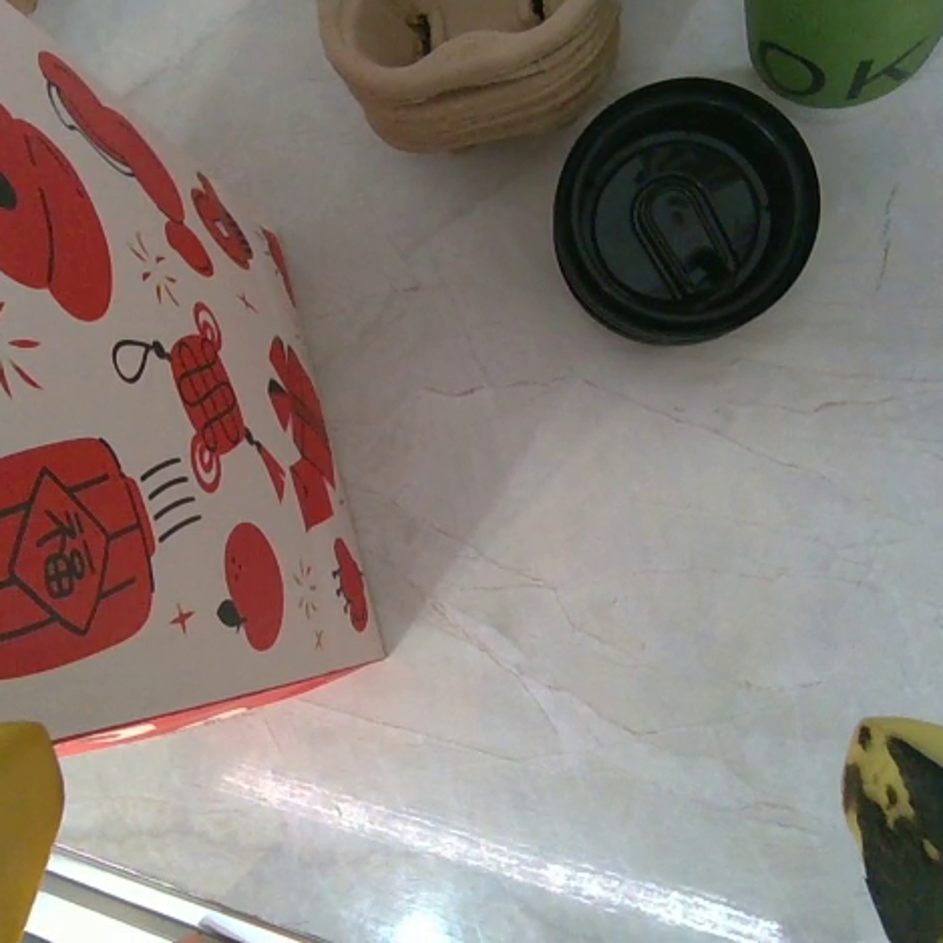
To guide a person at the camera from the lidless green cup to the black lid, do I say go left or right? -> Left.
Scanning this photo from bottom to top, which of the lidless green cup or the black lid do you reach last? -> The lidless green cup.
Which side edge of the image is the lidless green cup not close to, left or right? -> Left.
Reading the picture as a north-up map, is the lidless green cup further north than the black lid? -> Yes.
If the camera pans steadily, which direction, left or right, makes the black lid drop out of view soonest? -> Left.
